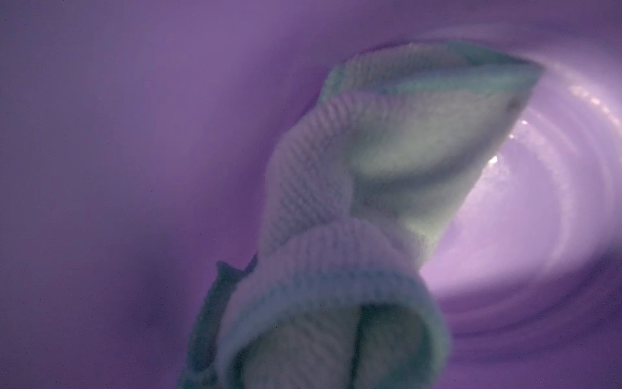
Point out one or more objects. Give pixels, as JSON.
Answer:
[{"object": "cloth", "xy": [370, 168]}]

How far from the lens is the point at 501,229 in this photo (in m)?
0.09

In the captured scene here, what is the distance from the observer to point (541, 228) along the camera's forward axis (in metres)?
0.08

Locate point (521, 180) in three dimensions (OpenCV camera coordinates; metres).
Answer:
(0.079, -0.004, 0.080)

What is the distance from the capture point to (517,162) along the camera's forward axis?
0.08 m

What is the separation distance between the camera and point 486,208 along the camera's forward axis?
9.0 cm

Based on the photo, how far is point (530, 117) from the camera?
70 millimetres

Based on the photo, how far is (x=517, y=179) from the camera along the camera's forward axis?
0.266 feet

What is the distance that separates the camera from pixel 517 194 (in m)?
0.08

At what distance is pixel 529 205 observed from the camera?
81 millimetres
